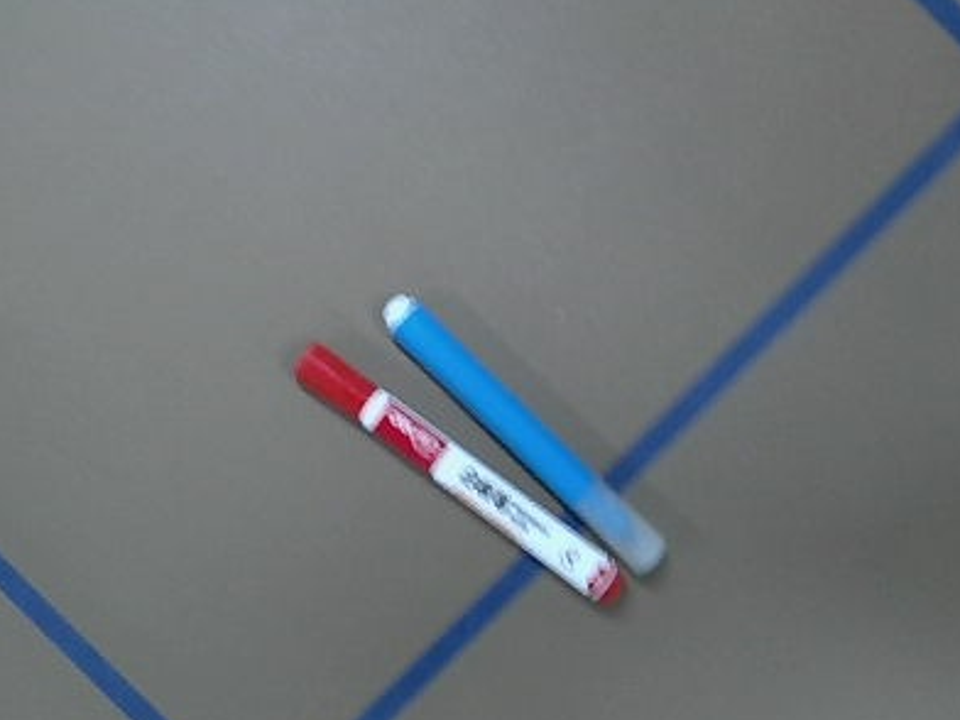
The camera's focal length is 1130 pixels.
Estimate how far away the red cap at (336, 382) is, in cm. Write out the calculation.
Actual size ≈ 2.9 cm
Endpoints: (301, 356), (364, 403)
Size in pixels = √((364 − 301)² + (403 − 356)²) = 79 px
Depth = focal length × actual size ÷ size in pixels = 1130 × 2.9 ÷ 79 = 41.5 cm
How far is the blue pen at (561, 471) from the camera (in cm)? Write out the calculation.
Actual size ≈ 13.9 cm
Endpoints: (387, 303), (658, 565)
Size in pixels = √((658 − 387)² + (565 − 303)²) = 377 px
Depth = focal length × actual size ÷ size in pixels = 1130 × 13.9 ÷ 377 = 41.7 cm
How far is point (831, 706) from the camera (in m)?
0.421
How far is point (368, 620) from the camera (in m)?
0.434
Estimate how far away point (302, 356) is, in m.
0.431
